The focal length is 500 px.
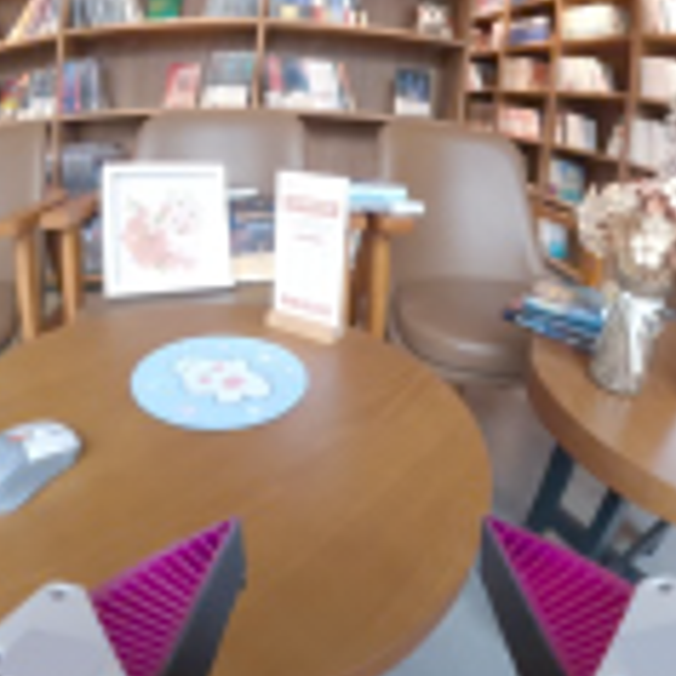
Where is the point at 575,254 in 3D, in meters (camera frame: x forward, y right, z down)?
(2.759, 1.426, -0.503)

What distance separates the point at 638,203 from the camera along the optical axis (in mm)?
468

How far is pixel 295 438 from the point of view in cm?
47.0

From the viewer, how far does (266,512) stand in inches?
14.89

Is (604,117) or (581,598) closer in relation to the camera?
(581,598)

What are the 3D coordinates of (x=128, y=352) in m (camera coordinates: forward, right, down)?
(0.592, -0.263, 0.018)

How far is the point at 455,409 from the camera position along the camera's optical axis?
53.0cm

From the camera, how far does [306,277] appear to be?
2.147 feet

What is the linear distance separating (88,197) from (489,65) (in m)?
3.86

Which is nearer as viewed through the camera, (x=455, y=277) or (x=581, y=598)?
(x=581, y=598)

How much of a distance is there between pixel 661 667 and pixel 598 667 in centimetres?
1.3

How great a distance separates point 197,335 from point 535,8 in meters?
3.61

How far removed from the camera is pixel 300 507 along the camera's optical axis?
0.39 m

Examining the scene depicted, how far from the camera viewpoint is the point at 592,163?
9.033 ft

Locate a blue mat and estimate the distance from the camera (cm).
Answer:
[220,380], 54.9 cm

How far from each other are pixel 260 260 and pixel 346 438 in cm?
73.0

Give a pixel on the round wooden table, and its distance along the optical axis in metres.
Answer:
(300, 529), 0.364 metres

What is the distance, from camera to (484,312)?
107.4 cm

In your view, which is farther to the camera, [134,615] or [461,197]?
[461,197]
